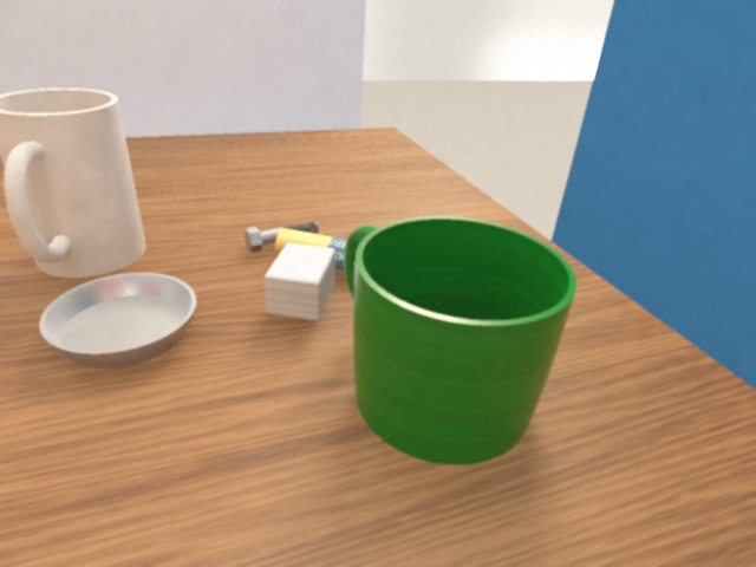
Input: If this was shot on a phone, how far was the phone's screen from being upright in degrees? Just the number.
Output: 31
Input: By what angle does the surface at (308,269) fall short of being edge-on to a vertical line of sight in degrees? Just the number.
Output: 90
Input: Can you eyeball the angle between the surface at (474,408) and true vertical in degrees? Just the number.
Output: 2
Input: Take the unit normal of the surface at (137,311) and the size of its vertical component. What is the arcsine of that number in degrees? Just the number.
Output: 90
